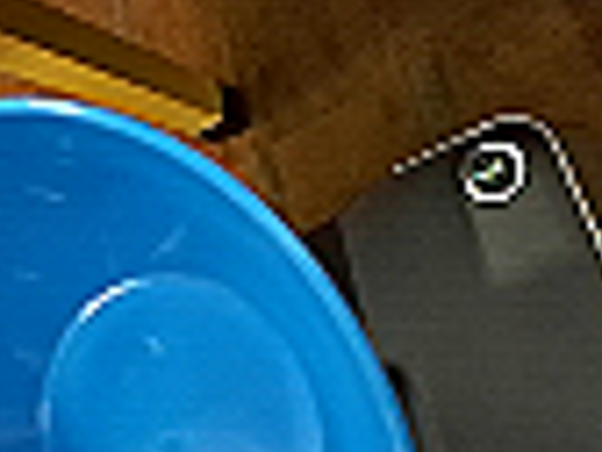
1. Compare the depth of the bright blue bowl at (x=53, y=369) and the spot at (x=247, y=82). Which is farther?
Ranking the bright blue bowl at (x=53, y=369) and the spot at (x=247, y=82) by depth, the farther comes out as the spot at (x=247, y=82).
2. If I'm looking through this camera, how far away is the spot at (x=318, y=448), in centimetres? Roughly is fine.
In camera coordinates, the spot at (x=318, y=448) has a depth of 16 centimetres.
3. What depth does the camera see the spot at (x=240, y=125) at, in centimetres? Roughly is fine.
The z-distance from the camera to the spot at (x=240, y=125) is 118 centimetres.
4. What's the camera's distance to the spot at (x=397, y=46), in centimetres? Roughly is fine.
From where the picture was taken, the spot at (x=397, y=46) is about 100 centimetres away.
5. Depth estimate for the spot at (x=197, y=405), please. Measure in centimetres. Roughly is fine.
The range from the camera to the spot at (x=197, y=405) is 18 centimetres.
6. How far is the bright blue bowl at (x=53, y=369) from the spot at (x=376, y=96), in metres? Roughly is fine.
Measured in 3D, the distance from the bright blue bowl at (x=53, y=369) to the spot at (x=376, y=96) is 0.87 metres.
